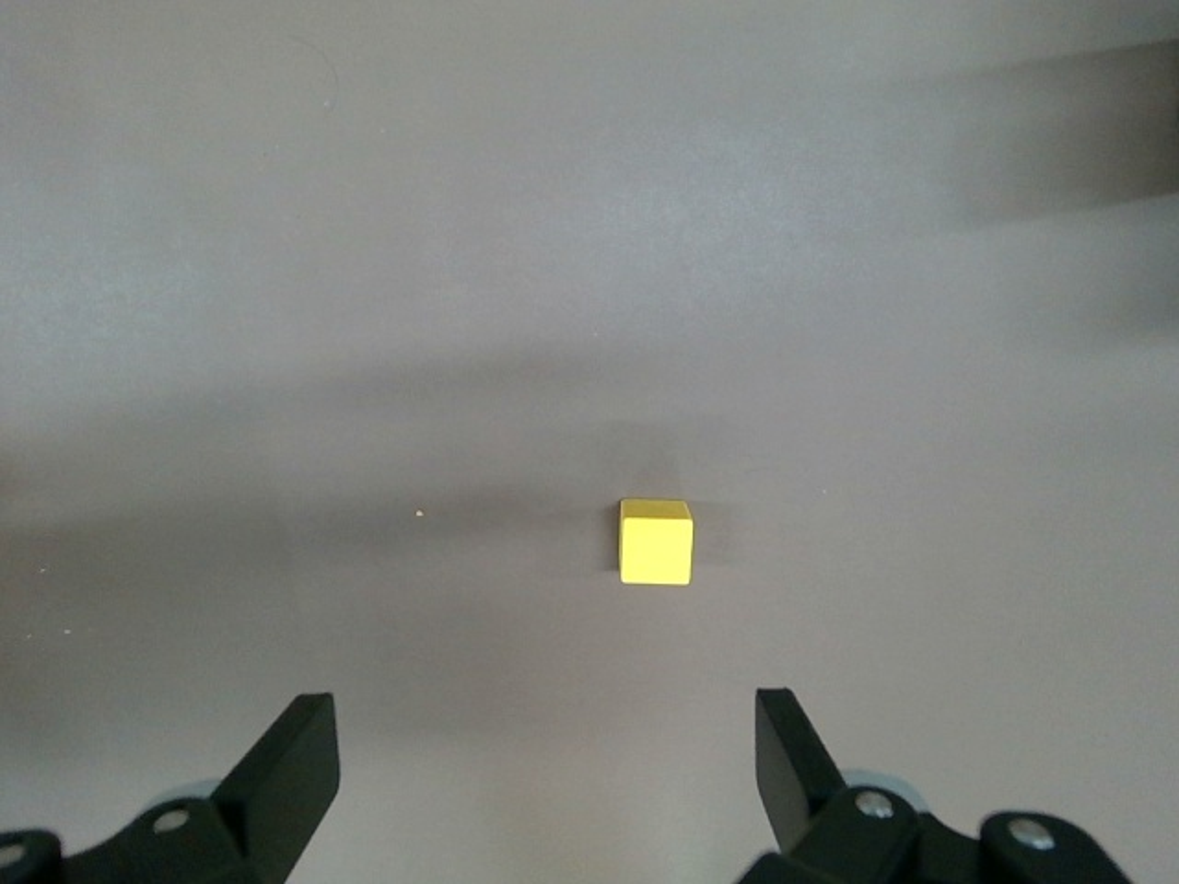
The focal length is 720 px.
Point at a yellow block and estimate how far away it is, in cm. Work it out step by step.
Position in the image: (656, 525)
Opposite edges: (655, 500), (655, 582)
Size in the image = 582 - 500 = 82 px
Physical size ≈ 6.1 cm
Distance from the camera = focal length · physical size / size in the image = 720 · 6.1 / 82 = 53.6 cm
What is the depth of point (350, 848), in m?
0.62
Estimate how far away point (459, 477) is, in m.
0.55
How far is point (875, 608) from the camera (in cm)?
56.5
